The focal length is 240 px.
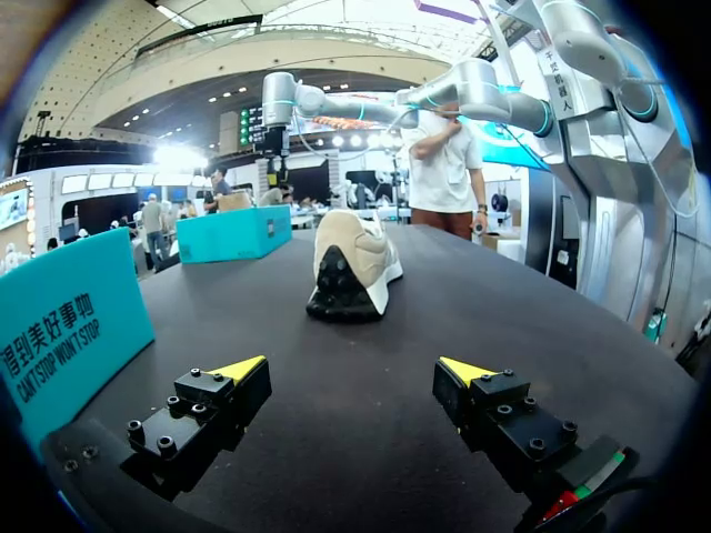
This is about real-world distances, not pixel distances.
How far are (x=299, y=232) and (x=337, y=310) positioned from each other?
0.901m

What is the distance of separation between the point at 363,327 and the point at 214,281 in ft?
1.146

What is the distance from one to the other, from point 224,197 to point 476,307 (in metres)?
2.453

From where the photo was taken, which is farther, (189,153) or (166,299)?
(189,153)

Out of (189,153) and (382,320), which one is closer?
(382,320)

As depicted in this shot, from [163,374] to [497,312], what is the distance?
376mm

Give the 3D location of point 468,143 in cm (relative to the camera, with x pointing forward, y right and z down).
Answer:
(108.4, 65.8, -73.5)

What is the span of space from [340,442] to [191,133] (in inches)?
299.41

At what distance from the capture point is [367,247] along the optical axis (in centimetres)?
24.8

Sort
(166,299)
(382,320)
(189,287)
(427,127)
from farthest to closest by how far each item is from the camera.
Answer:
1. (427,127)
2. (189,287)
3. (166,299)
4. (382,320)

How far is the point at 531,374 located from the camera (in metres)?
0.141

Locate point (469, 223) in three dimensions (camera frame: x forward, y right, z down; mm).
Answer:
(1241, 680, -284)

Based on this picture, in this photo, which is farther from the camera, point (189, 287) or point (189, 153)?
point (189, 153)

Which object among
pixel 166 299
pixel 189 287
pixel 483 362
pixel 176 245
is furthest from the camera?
pixel 176 245

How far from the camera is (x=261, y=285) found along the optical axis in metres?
0.393

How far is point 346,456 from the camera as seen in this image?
0.103 metres

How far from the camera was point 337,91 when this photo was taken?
5.254 meters

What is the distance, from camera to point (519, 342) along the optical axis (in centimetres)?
18.7

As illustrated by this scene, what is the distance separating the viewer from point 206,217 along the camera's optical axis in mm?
562

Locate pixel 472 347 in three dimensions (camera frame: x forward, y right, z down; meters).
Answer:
(0.195, 0.114, 0.071)

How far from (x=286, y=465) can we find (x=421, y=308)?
23.5cm

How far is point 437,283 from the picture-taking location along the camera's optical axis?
0.363 metres

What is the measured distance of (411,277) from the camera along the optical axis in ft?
1.314
